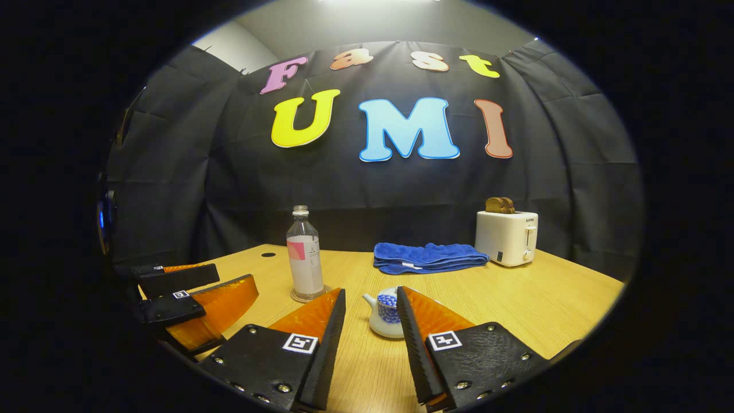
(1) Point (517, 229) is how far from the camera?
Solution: 0.356m
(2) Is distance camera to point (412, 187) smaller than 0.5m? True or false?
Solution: false
